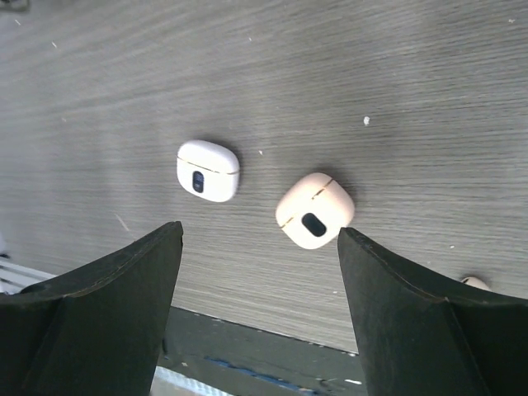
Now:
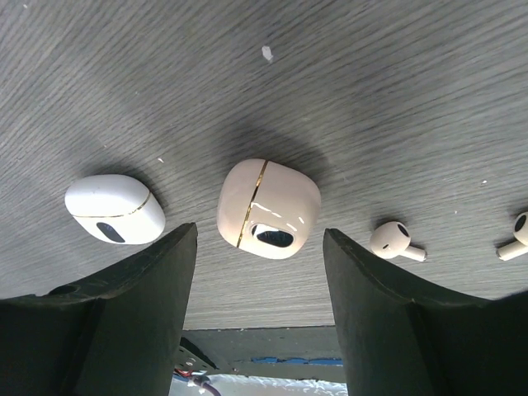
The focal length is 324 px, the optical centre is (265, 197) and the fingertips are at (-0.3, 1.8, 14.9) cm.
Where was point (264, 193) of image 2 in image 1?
[322, 196]
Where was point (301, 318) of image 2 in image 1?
[276, 323]
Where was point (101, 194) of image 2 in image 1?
[214, 152]
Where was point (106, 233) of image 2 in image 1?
[195, 181]
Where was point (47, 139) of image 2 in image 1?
[192, 107]
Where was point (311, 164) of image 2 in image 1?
[356, 194]
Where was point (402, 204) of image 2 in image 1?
[398, 244]
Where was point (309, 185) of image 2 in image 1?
[351, 205]
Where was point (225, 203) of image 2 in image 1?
[289, 195]
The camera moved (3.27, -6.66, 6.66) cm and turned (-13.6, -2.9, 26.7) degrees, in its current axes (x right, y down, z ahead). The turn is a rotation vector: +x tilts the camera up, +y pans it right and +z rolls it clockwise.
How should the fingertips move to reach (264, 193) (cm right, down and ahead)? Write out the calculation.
In image 1: (322, 196)
Lens distortion: small
With the camera's turn undone = (322, 196) rotated by (13.6, 2.9, -26.7) degrees = (316, 89)
Shift in y = 89 - 193 = -104 px
Pixels from centre = 89 - 197 = -108 px
Depth = (focal length * move down - pixels from centre * move ahead) / shift = (324 * (-6.66) - (-108) * 6.66) / (-104) = (-2157.84 - (-719.28)) / (-104) = -1438.56 / (-104) = 13.8 cm
Right of the camera = (x - centre x) * depth / focal length = (264 - 265) * 13.8 / 324 = 0.0 cm
Down from the camera = (y - centre y) * depth / focal length = (193 - 197) * 13.8 / 324 = -0.2 cm
From the fingertips = (right, down, depth) - fingertips = (0.0, -0.2, 13.8) - (-0.3, 1.8, 14.9) = (0.3, -2.0, -1.1) cm
Is that point where the fingertips would close? no
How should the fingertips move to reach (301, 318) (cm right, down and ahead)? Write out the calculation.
In image 1: (276, 323)
Lens distortion: small
With the camera's turn undone = (276, 323) rotated by (13.6, 2.9, -26.7) degrees = (327, 223)
Shift in y = 223 - 318 = -95 px
Pixels from centre = 223 - 197 = 26 px
Depth = (focal length * move down - pixels from centre * move ahead) / shift = (324 * (-6.66) - 26 * 6.66) / (-95) = (-2157.84 - 173.16) / (-95) = -2331 / (-95) = 24.5 cm
Right of the camera = (x - centre x) * depth / focal length = (301 - 265) * 24.5 / 324 = 2.7 cm
Down from the camera = (y - centre y) * depth / focal length = (318 - 197) * 24.5 / 324 = 9.1 cm
From the fingertips = (right, down, depth) - fingertips = (2.7, 9.1, 24.5) - (-0.3, 1.8, 14.9) = (3.0, 7.3, 9.6) cm
Is that point where the fingertips would close? no
